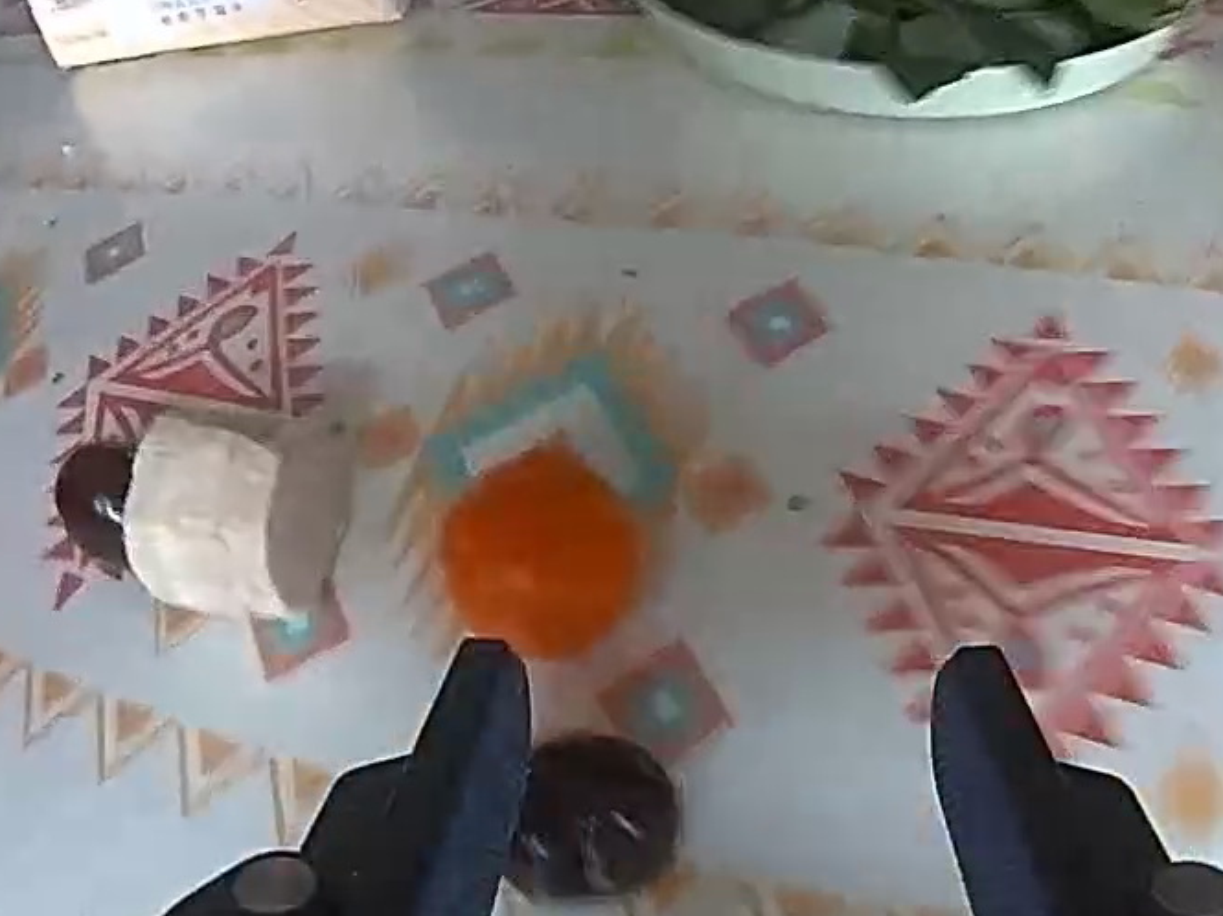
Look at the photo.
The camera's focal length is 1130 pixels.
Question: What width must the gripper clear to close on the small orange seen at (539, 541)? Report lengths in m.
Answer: About 0.032 m

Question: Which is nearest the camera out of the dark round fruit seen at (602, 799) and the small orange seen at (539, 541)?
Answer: The dark round fruit

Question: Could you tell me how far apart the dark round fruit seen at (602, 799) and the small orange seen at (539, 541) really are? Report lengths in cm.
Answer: About 4.2 cm

